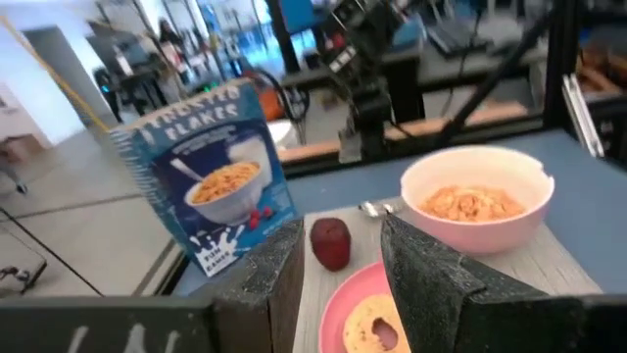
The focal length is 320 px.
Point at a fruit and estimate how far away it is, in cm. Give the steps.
Position in the image: (329, 234)
Edges: (330, 218), (330, 270)
Size in the image = 270 - 218 = 52 px
Physical size ≈ 7.3 cm
Distance = focal length · physical size / size in the image = 320 · 7.3 / 52 = 44.9 cm
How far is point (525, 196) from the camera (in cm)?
41.1
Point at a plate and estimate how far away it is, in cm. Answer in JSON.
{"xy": [364, 284], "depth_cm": 40.7}
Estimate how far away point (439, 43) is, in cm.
108.6
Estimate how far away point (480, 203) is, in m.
0.40
